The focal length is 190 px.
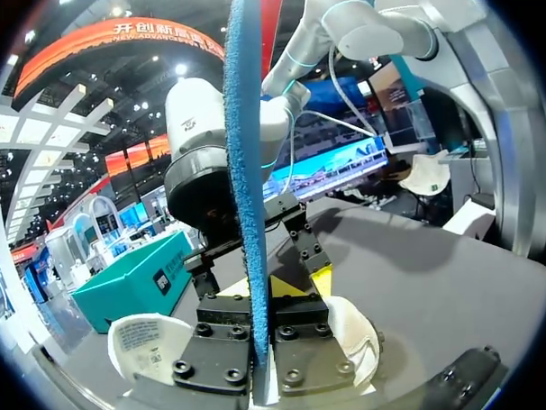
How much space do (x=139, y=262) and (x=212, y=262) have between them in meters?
0.65

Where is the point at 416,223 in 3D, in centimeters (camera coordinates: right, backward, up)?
(32.2, -33.8, -3.9)

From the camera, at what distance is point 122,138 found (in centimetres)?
498.1

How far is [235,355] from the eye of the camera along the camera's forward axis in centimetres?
5.2

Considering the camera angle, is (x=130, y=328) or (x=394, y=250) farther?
(x=394, y=250)

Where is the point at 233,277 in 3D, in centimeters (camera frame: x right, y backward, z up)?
(-10.0, -45.5, -18.6)

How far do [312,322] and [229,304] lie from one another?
0.04m

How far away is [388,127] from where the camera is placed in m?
4.12

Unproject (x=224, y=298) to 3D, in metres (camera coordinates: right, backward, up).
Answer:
(-0.023, -0.083, -0.046)

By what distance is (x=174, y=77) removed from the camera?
4.08 metres

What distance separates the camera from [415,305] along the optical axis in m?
0.17

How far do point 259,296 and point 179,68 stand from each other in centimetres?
593.8

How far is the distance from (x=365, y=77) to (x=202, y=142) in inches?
240.94

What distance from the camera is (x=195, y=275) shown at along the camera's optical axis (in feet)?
0.57

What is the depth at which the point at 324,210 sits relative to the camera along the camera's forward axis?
2.374 ft

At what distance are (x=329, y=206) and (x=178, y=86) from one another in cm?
66.7

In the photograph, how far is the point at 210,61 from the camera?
13.268ft

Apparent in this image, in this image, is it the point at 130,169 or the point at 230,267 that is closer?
the point at 230,267

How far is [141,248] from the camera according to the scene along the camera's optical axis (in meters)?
0.60

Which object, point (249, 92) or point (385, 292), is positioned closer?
point (249, 92)

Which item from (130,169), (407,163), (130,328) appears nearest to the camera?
(130,328)

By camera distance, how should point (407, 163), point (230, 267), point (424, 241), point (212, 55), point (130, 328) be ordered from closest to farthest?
point (130, 328) → point (424, 241) → point (230, 267) → point (407, 163) → point (212, 55)

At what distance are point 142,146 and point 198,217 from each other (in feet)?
24.59
